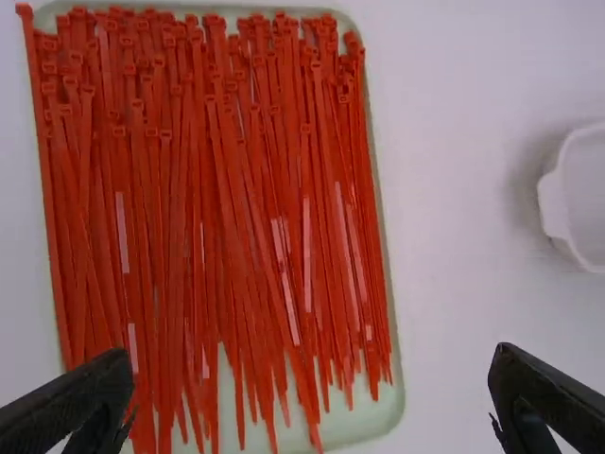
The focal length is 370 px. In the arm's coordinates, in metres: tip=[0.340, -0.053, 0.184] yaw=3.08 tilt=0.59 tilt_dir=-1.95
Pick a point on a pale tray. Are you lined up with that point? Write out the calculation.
Pale tray: pixel (388, 411)
Spot straight below the gripper: (257, 299)
Gap right in the picture: about 0.118 m
Gap up in the picture: about -0.103 m
Picture right, in the arm's axes = (cos(yaw), sin(yaw)) = (cos(3.08), sin(3.08)) = (-0.998, 0.062)
Picture up, in the arm's axes = (-sin(yaw), cos(yaw)) = (-0.062, -0.998)
Move = gap right * picture right + gap up * picture up = 0.118 * (-0.998, 0.062) + (-0.103) * (-0.062, -0.998) = (-0.111, 0.110) m
Target = tip + move = (0.340, -0.053) + (-0.111, 0.110) = (0.229, 0.057) m
Distance to move = sqrt((-0.111)^2 + 0.110^2) = 0.156 m
Lined up (within 0.02 m)? 0.156 >= 0.02, so no
